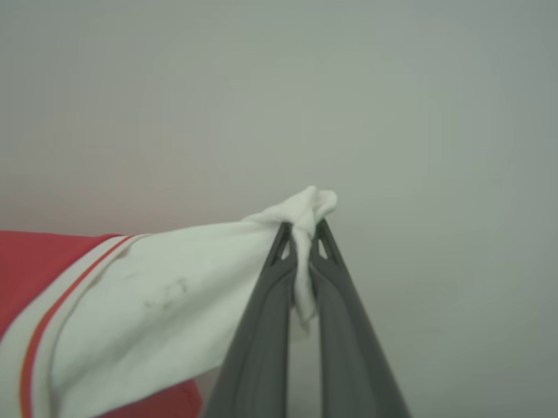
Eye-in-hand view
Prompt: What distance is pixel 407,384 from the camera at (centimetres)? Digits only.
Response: 32.2

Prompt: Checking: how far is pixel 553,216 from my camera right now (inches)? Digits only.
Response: 9.5

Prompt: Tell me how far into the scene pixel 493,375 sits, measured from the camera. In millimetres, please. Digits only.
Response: 308

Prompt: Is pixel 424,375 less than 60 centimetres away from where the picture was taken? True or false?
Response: true

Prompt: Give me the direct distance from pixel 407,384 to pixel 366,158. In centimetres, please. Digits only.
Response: 27.6

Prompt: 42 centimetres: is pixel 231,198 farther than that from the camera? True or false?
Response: false

